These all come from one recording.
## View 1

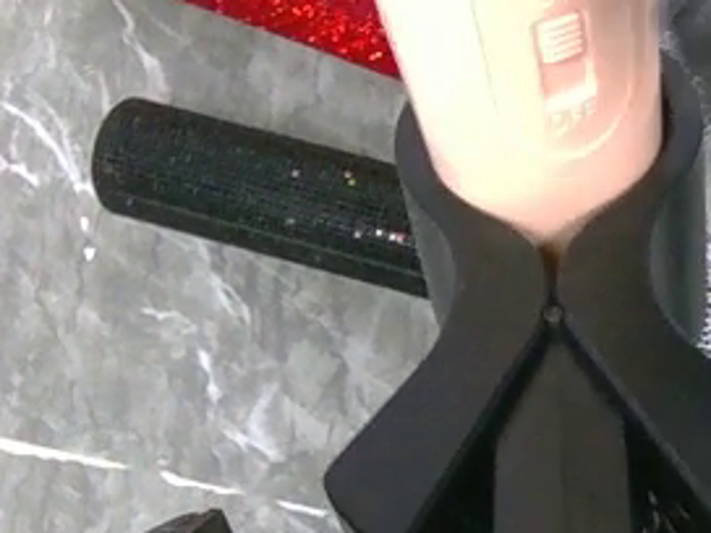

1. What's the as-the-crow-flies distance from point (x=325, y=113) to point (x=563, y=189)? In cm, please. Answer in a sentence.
Between point (x=325, y=113) and point (x=563, y=189), the distance is 27.3 cm.
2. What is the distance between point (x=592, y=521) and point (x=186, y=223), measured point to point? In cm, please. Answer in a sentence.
The real-world distance between point (x=592, y=521) and point (x=186, y=223) is approximately 28.1 cm.
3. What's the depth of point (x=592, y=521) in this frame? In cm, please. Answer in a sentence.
In camera coordinates, point (x=592, y=521) has a depth of 11.8 cm.
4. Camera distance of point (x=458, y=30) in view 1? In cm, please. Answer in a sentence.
From the lens, point (x=458, y=30) in view 1 is about 12.5 cm away.
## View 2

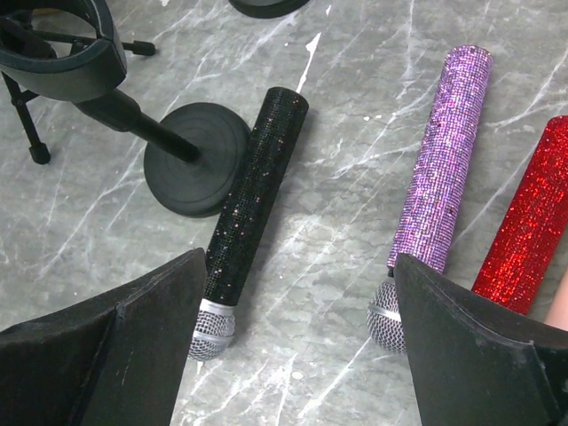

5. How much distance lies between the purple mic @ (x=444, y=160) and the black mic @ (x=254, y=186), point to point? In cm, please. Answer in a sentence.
Measured in 3D, the distance from the purple mic @ (x=444, y=160) to the black mic @ (x=254, y=186) is 14.9 cm.
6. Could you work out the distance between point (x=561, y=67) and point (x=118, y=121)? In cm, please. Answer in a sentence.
Point (x=561, y=67) and point (x=118, y=121) sit about 34.1 cm from each other.
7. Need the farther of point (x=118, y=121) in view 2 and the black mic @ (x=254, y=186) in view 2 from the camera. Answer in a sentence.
Depth comparison of point (x=118, y=121) in view 2 and the black mic @ (x=254, y=186) in view 2: the farther is the black mic @ (x=254, y=186) in view 2.
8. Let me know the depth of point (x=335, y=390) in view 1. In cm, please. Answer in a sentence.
Point (x=335, y=390) in view 1 has a depth from the camera of 38.8 cm.
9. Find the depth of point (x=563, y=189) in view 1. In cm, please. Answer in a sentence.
Point (x=563, y=189) in view 1 has a depth from the camera of 14.2 cm.
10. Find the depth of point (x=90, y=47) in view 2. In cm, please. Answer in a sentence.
Point (x=90, y=47) in view 2 is at a depth of 14.6 cm.
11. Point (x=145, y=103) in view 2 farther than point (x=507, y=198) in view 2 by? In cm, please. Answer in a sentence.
The depth of point (x=145, y=103) in view 2 exceeds that of point (x=507, y=198) in view 2 by 11.1 cm.
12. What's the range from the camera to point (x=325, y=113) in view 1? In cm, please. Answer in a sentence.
Point (x=325, y=113) in view 1 lies at roughly 41.0 cm from the camera.
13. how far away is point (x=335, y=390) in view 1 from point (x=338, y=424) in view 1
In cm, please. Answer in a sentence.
The direct distance between point (x=338, y=424) in view 1 and point (x=335, y=390) in view 1 works out to 1.2 cm.
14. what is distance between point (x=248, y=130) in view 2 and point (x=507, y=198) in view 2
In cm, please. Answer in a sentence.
The 3D distance between point (x=248, y=130) in view 2 and point (x=507, y=198) in view 2 comes to 22.9 cm.
